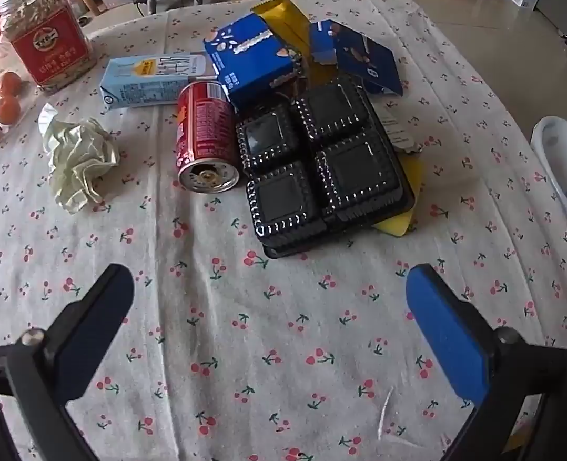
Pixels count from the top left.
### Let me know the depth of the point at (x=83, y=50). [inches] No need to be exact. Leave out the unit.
11

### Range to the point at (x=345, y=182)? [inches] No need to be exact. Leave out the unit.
8

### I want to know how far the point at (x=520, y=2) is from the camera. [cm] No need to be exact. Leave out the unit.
96

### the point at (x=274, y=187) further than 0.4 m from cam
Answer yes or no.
No

